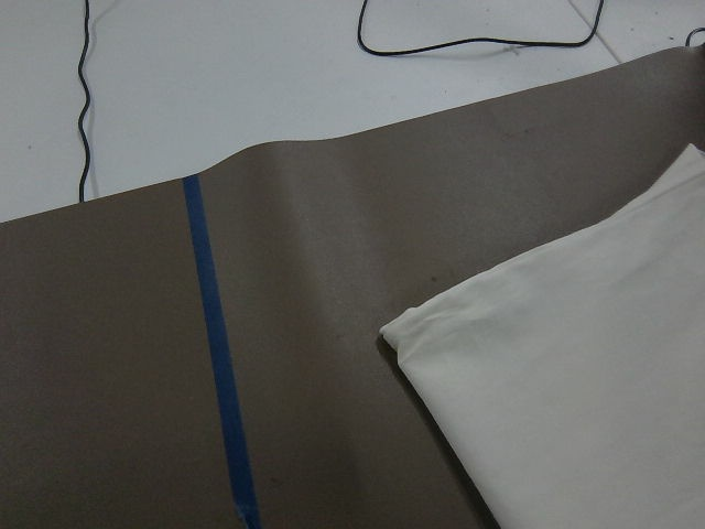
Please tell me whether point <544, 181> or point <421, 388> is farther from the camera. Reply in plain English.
That would be point <544, 181>.
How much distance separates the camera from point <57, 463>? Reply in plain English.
Its depth is about 243 millimeters.
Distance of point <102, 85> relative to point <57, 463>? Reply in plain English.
Around 413 millimeters, point to point.
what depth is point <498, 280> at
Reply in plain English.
About 263 millimeters from the camera.
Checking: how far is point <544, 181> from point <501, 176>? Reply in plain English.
26 millimeters or so.
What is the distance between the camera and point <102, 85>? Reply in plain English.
Estimated at 524 millimeters.
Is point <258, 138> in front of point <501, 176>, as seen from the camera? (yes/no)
no
